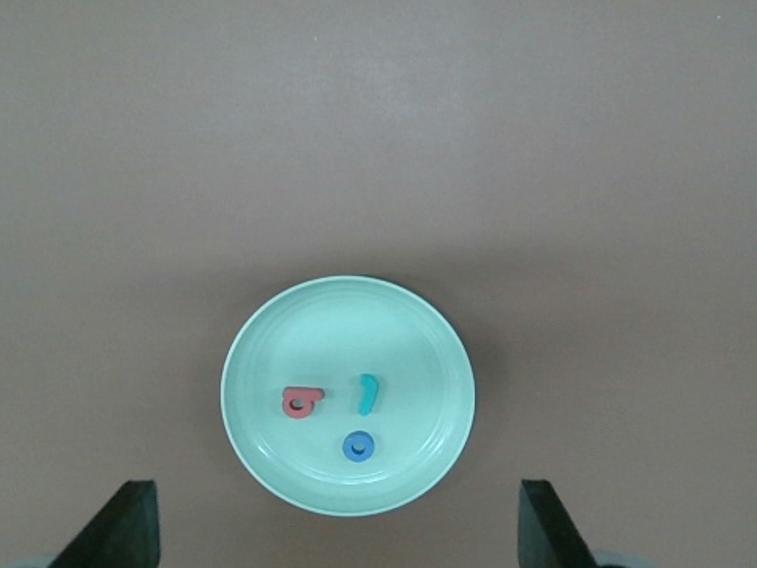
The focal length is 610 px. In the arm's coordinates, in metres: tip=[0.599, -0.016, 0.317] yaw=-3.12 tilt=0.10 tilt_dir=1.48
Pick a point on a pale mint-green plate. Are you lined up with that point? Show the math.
Pale mint-green plate: at (330, 330)
Spot straight below the gripper: (370, 263)
Gap right in the image ~ -0.032 m
Gap up in the image ~ -0.052 m
Image right, in the arm's axes = (cos(yaw), sin(yaw)) = (cos(-3.12), sin(-3.12)) = (-1.000, -0.022)
Image up, in the arm's axes = (-sin(yaw), cos(yaw)) = (0.022, -1.000)
Move = gap right * image right + gap up * image up = -0.032 * (-1.000, -0.022) + (-0.052) * (0.022, -1.000) = (0.031, 0.053) m
Target = tip + move = (0.599, -0.016) + (0.031, 0.053) = (0.630, 0.037) m
Distance to move = sqrt(0.031**2 + 0.053**2) = 0.061 m
Lined up (within 0.02 m)? 0.061 >= 0.02, so no
